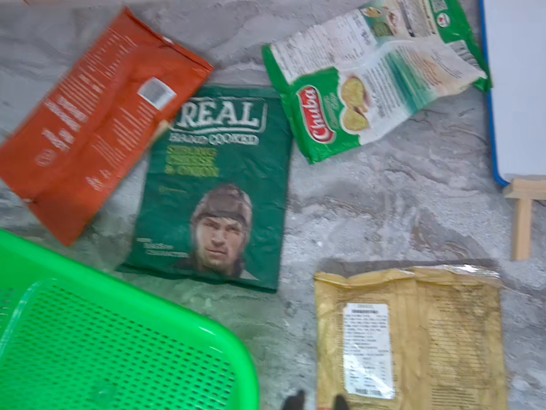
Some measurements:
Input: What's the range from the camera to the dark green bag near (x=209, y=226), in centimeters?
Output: about 38.1 cm
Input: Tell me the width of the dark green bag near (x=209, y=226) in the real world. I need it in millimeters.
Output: about 190 mm
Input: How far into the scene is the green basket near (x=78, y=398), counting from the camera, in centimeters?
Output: about 36.0 cm
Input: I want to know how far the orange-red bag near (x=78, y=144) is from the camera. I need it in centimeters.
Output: about 42.6 cm
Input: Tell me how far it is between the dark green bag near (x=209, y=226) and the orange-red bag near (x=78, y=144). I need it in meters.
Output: about 0.229 m
